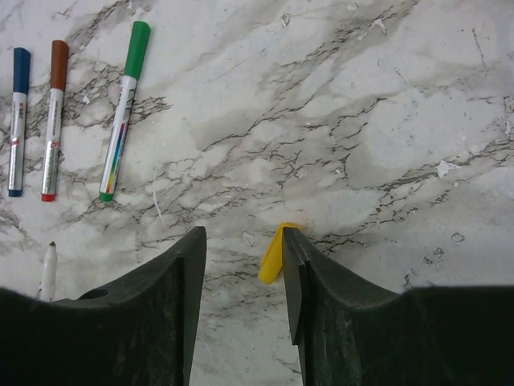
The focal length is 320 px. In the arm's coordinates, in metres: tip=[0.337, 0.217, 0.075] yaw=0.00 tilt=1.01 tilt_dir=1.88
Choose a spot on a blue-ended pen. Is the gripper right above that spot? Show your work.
Blue-ended pen: at (22, 55)
Spot straight below the gripper: (285, 228)
Gap right in the picture ≈ -0.253 m
Gap up in the picture ≈ 0.158 m
Picture right, in the arm's axes = (cos(yaw), sin(yaw)) = (cos(0.00), sin(0.00)) = (1.000, 0.000)
Picture up, in the arm's axes = (-sin(yaw), cos(yaw)) = (0.000, 1.000)
Move = gap right × picture right + gap up × picture up = -0.253 × (1.000, 0.000) + 0.158 × (0.000, 1.000) = (-0.253, 0.158) m
New position = tip + move = (0.337, 0.217) + (-0.253, 0.158) = (0.084, 0.375) m
Length of the move = √((-0.253)² + 0.158²) = 0.298 m
Lined up (within 0.02 m)? 0.298 ≥ 0.02, so no
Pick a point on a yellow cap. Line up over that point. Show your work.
Yellow cap: at (271, 260)
Spot straight below the gripper: (285, 228)
Gap right in the picture ≈ -0.006 m
Gap up in the picture ≈ -0.020 m
Picture right, in the arm's axes = (cos(yaw), sin(yaw)) = (cos(0.00), sin(0.00)) = (1.000, 0.000)
Picture up, in the arm's axes = (-sin(yaw), cos(yaw)) = (0.000, 1.000)
Move = gap right × picture right + gap up × picture up = -0.006 × (1.000, 0.000) + (-0.020) × (0.000, 1.000) = (-0.006, -0.020) m
New position = tip + move = (0.337, 0.217) + (-0.006, -0.020) = (0.331, 0.197) m
Length of the move = √((-0.006)² + (-0.020)²) = 0.021 m
Lined up before moving (within 0.02 m)? 0.021 ≥ 0.02, so no
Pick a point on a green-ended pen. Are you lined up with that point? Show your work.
Green-ended pen: at (140, 36)
Spot straight below the gripper: (285, 228)
Gap right in the picture ≈ -0.109 m
Gap up in the picture ≈ 0.144 m
Picture right, in the arm's axes = (cos(yaw), sin(yaw)) = (cos(0.00), sin(0.00)) = (1.000, 0.000)
Picture up, in the arm's axes = (-sin(yaw), cos(yaw)) = (0.000, 1.000)
Move = gap right × picture right + gap up × picture up = -0.109 × (1.000, 0.000) + 0.144 × (0.000, 1.000) = (-0.109, 0.144) m
New position = tip + move = (0.337, 0.217) + (-0.109, 0.144) = (0.228, 0.361) m
Length of the move = √((-0.109)² + 0.144²) = 0.181 m
Lined up (within 0.02 m)? 0.181 ≥ 0.02, so no
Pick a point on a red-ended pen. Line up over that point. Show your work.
Red-ended pen: at (59, 47)
Spot straight below the gripper: (285, 228)
Gap right in the picture ≈ -0.200 m
Gap up in the picture ≈ 0.154 m
Picture right, in the arm's axes = (cos(yaw), sin(yaw)) = (cos(0.00), sin(0.00)) = (1.000, 0.000)
Picture up, in the arm's axes = (-sin(yaw), cos(yaw)) = (0.000, 1.000)
Move = gap right × picture right + gap up × picture up = -0.200 × (1.000, 0.000) + 0.154 × (0.000, 1.000) = (-0.200, 0.154) m
New position = tip + move = (0.337, 0.217) + (-0.200, 0.154) = (0.137, 0.371) m
Length of the move = √((-0.200)² + 0.154²) = 0.252 m
Lined up before moving (within 0.02 m)? 0.252 ≥ 0.02, so no
